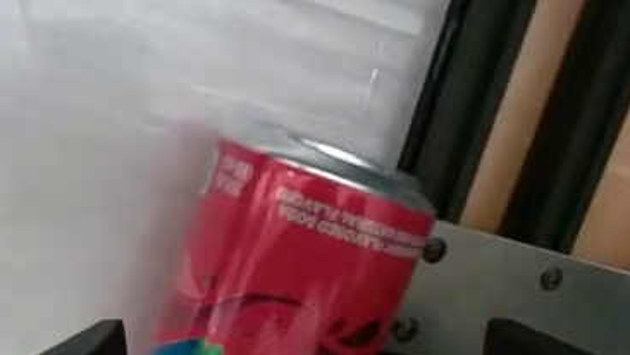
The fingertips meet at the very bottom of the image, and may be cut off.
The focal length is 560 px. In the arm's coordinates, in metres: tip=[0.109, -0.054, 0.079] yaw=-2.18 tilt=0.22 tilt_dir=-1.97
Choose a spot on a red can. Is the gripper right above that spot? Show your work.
Red can: at (277, 342)
Spot straight below the gripper: (281, 305)
Gap right in the picture ≈ 0.000 m
Gap up in the picture ≈ -0.009 m
Picture right, in the arm's axes = (cos(yaw), sin(yaw)) = (cos(-2.18), sin(-2.18)) = (-0.572, -0.820)
Picture up, in the arm's axes = (-sin(yaw), cos(yaw)) = (0.820, -0.572)
Move = gap right · picture right + gap up · picture up = 0.000 · (-0.572, -0.820) + (-0.009) · (0.820, -0.572) = (-0.007, 0.005) m
Target = tip + move = (0.109, -0.054) + (-0.007, 0.005) = (0.102, -0.049) m
Distance to move = √((-0.007)² + 0.005²) = 0.009 m
Lined up (within 0.02 m)? 0.009 < 0.02, so yes
